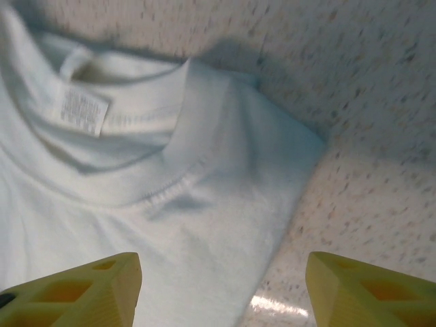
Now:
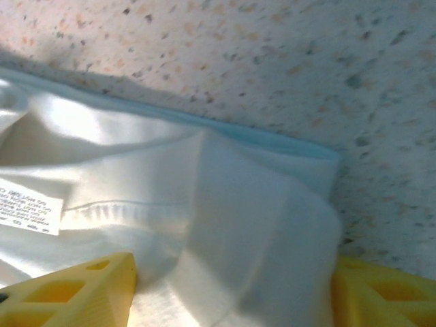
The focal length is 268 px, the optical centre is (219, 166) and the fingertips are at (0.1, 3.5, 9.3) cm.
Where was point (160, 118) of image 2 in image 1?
[166, 62]
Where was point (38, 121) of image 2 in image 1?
[99, 68]
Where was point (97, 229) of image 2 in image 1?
[122, 132]
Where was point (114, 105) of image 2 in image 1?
[143, 58]
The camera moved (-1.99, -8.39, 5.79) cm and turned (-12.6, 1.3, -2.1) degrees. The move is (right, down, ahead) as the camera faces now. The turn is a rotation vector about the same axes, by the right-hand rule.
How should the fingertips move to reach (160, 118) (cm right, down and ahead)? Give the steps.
In image 1: (166, 62)
Lens distortion: small
Without the rotation = (166, 62) rotated by (12.6, -1.3, 2.1) degrees = (158, -17)
Parallax in y = -17 - 118 = -135 px
Pixels from centre = -17 - 166 = -183 px
Depth = (focal length * move down - pixels from centre * move ahead) / parallax = (268 * (-8.39) - (-183) * 5.79) / (-135) = (-2248.52 - (-1059.57)) / (-135) = -1188.95 / (-135) = 8.8 cm
Right of the camera = (x - centre x) * depth / focal length = (160 - 219) * 8.8 / 268 = -1.9 cm
Down from the camera = (y - centre y) * depth / focal length = (118 - 166) * 8.8 / 268 = -1.6 cm
From the fingertips = (right, down, depth) - fingertips = (-1.9, -1.6, 8.8) - (0.1, 3.5, 9.3) = (-2.0, -5.1, -0.5) cm
Is that point where the fingertips would close? no
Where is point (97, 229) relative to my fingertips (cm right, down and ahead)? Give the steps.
In image 1: (122, 132)
Lens distortion: small
Without the rotation = (122, 132) rotated by (12.6, -1.3, 2.1) degrees = (112, 65)
Parallax in y = 65 - 229 = -164 px
Pixels from centre = 65 - 166 = -101 px
Depth = (focal length * move down - pixels from centre * move ahead) / parallax = (268 * (-8.39) - (-101) * 5.79) / (-164) = (-2248.52 - (-584.79)) / (-164) = -1663.73 / (-164) = 10.1 cm
Right of the camera = (x - centre x) * depth / focal length = (97 - 219) * 10.1 / 268 = -4.6 cm
Down from the camera = (y - centre y) * depth / focal length = (229 - 166) * 10.1 / 268 = 2.4 cm
From the fingertips = (right, down, depth) - fingertips = (-4.6, 2.4, 10.1) - (0.1, 3.5, 9.3) = (-4.7, -1.1, 0.8) cm
Is that point where the fingertips would close? maybe
